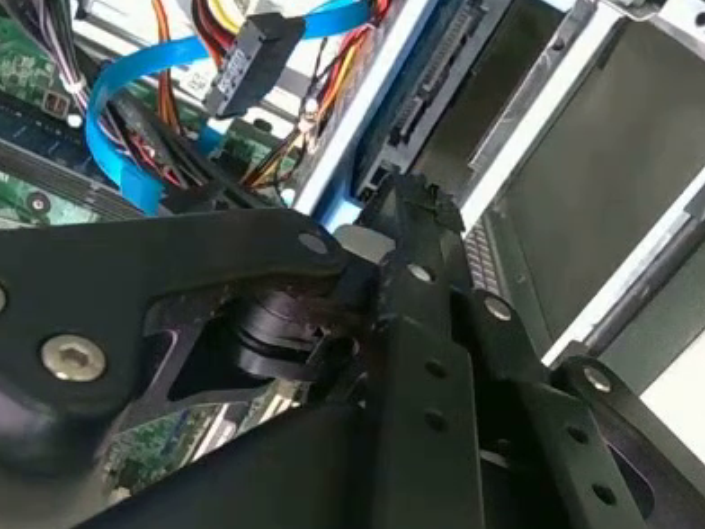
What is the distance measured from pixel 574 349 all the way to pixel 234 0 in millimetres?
127

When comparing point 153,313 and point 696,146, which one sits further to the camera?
point 696,146

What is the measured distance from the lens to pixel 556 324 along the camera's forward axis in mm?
248

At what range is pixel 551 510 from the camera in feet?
0.269

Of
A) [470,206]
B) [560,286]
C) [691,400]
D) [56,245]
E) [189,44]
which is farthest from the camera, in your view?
[691,400]

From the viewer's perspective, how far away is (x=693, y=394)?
1.379 feet

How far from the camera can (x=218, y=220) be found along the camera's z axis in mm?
105

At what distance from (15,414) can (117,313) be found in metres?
0.017

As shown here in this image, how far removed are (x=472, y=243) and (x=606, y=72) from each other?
0.089m

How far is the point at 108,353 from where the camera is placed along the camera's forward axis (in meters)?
0.073

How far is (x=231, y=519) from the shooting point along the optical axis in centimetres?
6.6

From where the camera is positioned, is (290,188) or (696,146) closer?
(696,146)

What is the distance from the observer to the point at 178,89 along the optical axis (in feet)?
0.970

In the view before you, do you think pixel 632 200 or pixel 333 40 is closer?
pixel 632 200

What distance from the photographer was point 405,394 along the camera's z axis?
8.3cm

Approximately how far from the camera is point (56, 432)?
65 millimetres

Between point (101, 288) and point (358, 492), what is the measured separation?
0.119 ft

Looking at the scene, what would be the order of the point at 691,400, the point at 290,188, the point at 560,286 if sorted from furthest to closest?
the point at 691,400 > the point at 290,188 > the point at 560,286

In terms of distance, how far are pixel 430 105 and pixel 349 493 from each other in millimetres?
121

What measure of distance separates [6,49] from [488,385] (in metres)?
0.288

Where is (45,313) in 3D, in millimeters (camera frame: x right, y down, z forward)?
(-31, 5, 73)

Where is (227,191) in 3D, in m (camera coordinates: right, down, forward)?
(-0.047, -0.027, 0.270)

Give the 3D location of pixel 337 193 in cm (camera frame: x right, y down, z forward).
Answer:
(-0.4, -1.9, 19.5)
